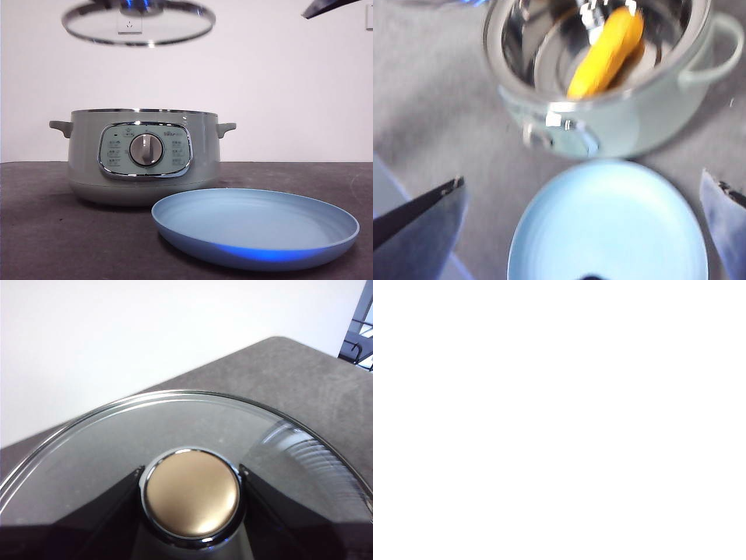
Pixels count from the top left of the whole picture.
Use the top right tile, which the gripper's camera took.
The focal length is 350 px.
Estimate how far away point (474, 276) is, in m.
0.397
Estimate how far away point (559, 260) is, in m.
0.376
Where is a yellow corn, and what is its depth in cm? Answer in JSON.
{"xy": [605, 51], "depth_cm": 38.6}
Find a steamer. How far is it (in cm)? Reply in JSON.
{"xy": [643, 120], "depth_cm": 33.2}
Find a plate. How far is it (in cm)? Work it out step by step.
Position in the image: (607, 237)
Edge pixels: (514, 233), (702, 233)
Apparent span = 702 - 514 = 188 px
Physical span ≈ 19.7 cm
Depth = focal length · physical span / apparent span = 350 · 19.7 / 188 = 36.7 cm
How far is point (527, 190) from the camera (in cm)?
43.0
